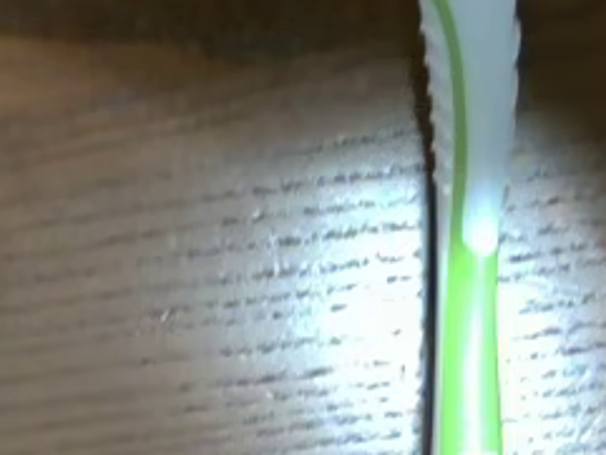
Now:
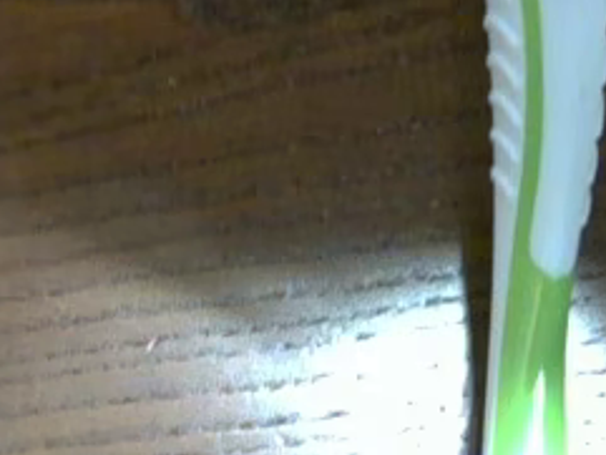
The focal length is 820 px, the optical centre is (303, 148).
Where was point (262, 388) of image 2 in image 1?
[256, 351]
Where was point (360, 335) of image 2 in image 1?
[335, 306]
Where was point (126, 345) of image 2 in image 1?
[145, 315]
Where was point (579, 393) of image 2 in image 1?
[514, 355]
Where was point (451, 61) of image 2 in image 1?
[402, 88]
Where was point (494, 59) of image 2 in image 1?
[431, 88]
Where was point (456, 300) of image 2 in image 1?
[412, 277]
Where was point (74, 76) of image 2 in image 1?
[106, 101]
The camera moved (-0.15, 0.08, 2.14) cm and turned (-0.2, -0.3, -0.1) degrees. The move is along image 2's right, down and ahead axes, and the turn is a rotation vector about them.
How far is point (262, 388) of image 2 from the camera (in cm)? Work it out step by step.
Match in image 1: (256, 351)
Lens distortion: small
Without the rotation = (256, 351) rotated by (0.2, 0.3, 0.1) degrees = (260, 348)
Shift in y = 348 - 388 = -40 px
Pixels from centre = 348 - 148 = 200 px
Depth = (focal length * move down - pixels from centre * move ahead) / shift = (820 * 0.08 - 200 * 2.14) / (-40) = (65.6 - 428) / (-40) = -362.4 / (-40) = 9.1 cm
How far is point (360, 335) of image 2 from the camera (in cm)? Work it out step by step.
Match in image 1: (335, 306)
Lens distortion: small
Without the rotation = (335, 306) rotated by (0.2, 0.3, 0.1) degrees = (339, 303)
Shift in y = 303 - 335 = -32 px
Pixels from centre = 303 - 148 = 155 px
Depth = (focal length * move down - pixels from centre * move ahead) / shift = (820 * 0.08 - 155 * 2.14) / (-32) = (65.6 - 331.7) / (-32) = -266.1 / (-32) = 8.3 cm
